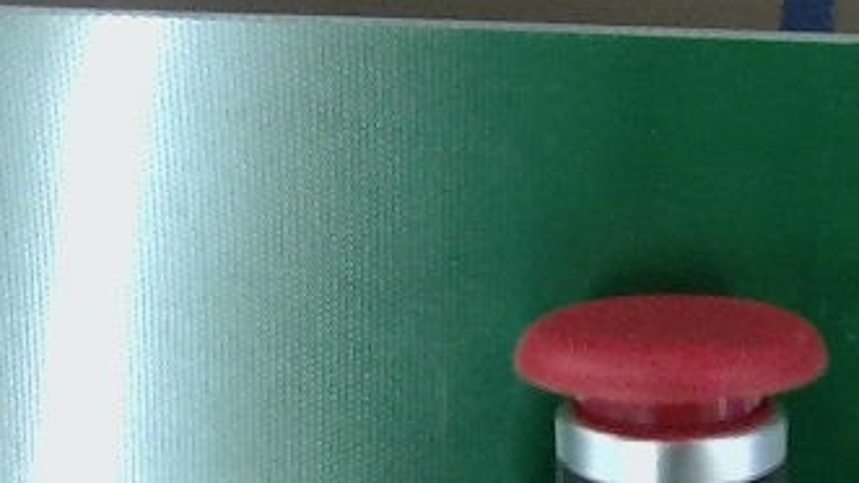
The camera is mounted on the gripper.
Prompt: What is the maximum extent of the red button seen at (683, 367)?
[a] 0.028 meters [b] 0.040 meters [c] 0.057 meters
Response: b

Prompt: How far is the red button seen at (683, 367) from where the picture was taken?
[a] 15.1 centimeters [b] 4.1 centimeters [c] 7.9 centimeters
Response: a

